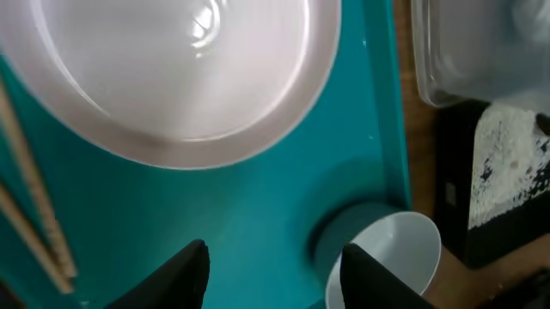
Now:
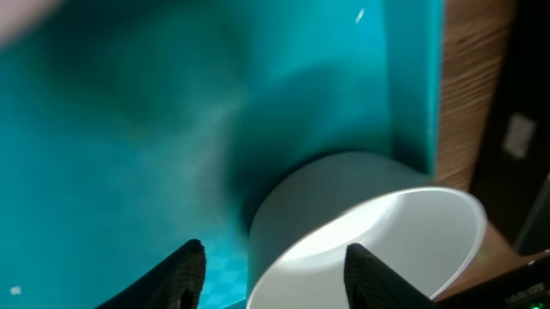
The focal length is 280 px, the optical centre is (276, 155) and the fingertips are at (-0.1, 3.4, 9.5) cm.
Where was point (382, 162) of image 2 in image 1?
[384, 205]
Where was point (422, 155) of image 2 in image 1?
[404, 203]
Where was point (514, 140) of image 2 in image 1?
[449, 196]
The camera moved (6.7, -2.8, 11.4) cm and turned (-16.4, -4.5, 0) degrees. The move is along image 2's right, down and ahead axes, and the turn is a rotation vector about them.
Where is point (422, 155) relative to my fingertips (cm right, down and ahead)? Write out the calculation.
Match in image 1: (404, 203)
Lens distortion: small
Corrected for the turn = (404, 203) rotated by (16.4, 4.5, 0) degrees = (431, 123)
Parallax in y = 123 − 155 = -32 px
Pixels from centre = 123 − 155 = -32 px
Depth = (focal length × move down − pixels from centre × move ahead) / parallax = (280 × (-2.8) − (-32) × 11.4) / (-32) = (-784 − (-364.8)) / (-32) = -419.2 / (-32) = 13.1 cm
Right of the camera = (x − centre x) × depth / focal length = (422 − 276) × 13.1 / 280 = 6.8 cm
Down from the camera = (y − centre y) × depth / focal length = (155 − 155) × 13.1 / 280 = 0.0 cm
From the fingertips = (right, down, depth) − fingertips = (6.8, 0.0, 13.1) − (-0.1, 3.4, 9.5) = (6.9, -3.4, 3.6) cm
Between the fingers? no
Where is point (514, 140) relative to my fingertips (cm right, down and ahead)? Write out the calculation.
Match in image 1: (449, 196)
Lens distortion: small
Corrected for the turn = (449, 196) rotated by (16.4, 4.5, 0) degrees = (481, 115)
Parallax in x = 481 − 514 = -33 px
Pixels from centre = 481 − 276 = 205 px
Depth = (focal length × move right − pixels from centre × move ahead) / parallax = (280 × 6.7 − 205 × 11.4) / (-33) = (1876 − 2337) / (-33) = -461 / (-33) = 14.0 cm
Right of the camera ≈ 12.1 cm
Down from the camera ≈ -0.8 cm
From the fingertips = (right, down, depth) − fingertips = (12.1, -0.8, 14.0) − (-0.1, 3.4, 9.5) = (12.2, -4.2, 4.5) cm
Between the fingers? no
